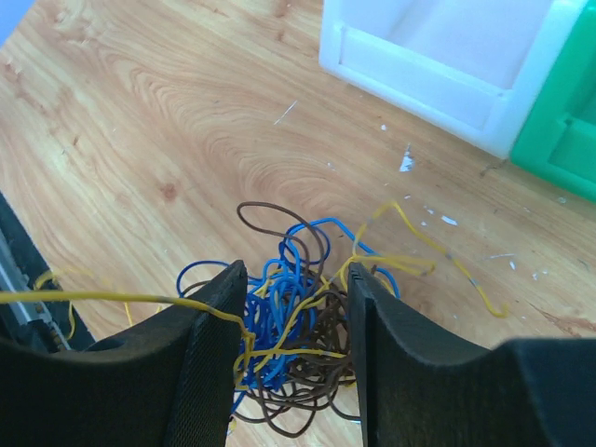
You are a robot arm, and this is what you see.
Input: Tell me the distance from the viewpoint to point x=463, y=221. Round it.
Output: 21 centimetres
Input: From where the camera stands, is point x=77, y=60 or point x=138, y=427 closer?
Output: point x=138, y=427
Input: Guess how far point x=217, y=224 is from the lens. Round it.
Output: 27 centimetres
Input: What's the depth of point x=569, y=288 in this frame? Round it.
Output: 18 centimetres
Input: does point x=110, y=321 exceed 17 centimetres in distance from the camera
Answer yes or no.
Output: yes
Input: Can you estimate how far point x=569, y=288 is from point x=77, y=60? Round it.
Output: 45 centimetres
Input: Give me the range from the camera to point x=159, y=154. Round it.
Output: 32 centimetres
